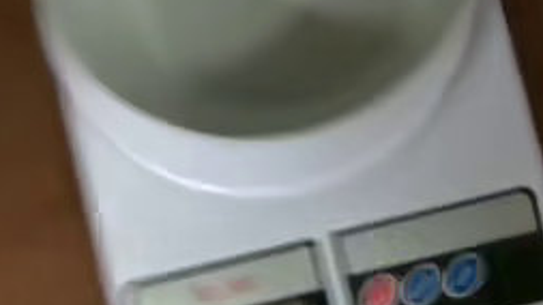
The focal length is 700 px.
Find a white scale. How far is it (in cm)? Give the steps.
Position in the image: (335, 263)
Edge pixels: (97, 248), (536, 145)
Size in the image = √((536 − 97)² + (248 − 145)²) = 451 px
Actual size ≈ 15.2 cm
Depth = focal length × actual size / size in the image = 700 × 15.2 / 451 = 23.6 cm
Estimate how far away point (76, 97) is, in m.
0.23
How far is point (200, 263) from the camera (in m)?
0.24
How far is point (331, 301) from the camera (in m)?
0.24
